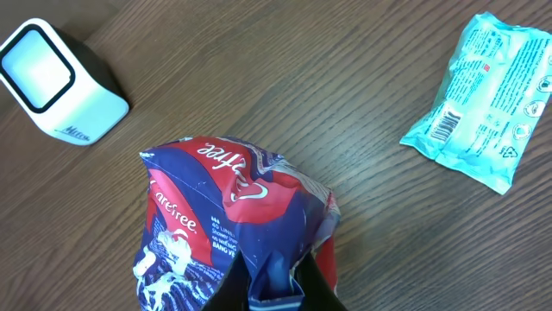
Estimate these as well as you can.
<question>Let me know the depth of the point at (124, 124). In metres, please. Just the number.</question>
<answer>0.360</answer>
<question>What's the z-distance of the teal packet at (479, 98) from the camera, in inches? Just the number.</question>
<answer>8.5</answer>
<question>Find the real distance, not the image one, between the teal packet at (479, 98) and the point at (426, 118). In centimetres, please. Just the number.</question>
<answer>3.9</answer>
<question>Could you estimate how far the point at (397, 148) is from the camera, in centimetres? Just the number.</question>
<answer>25.2</answer>
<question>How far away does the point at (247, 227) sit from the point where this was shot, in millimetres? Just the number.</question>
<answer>81</answer>
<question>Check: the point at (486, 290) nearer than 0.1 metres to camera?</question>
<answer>no</answer>
